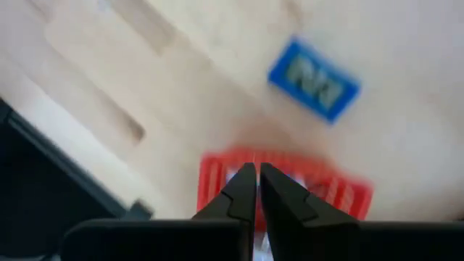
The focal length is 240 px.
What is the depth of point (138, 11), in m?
0.197
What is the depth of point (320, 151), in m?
0.203
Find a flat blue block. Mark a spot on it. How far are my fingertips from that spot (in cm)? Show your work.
Where the fingertips would meet: at (255, 171), depth ≈ 10.9 cm
Flat blue block: at (312, 78), depth ≈ 17.5 cm
Ahead = object depth − fingertip depth = 17.5 − 10.9 = 6.6 cm
Right of the fingertips ≈ 4.9 cm
Down from the fingertips ≈ -5.8 cm
Total distance = √(ahead² + right² + down²) = √(6.6² + 4.9² + (-5.8)²) = 10.1 cm
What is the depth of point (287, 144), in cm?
20.7
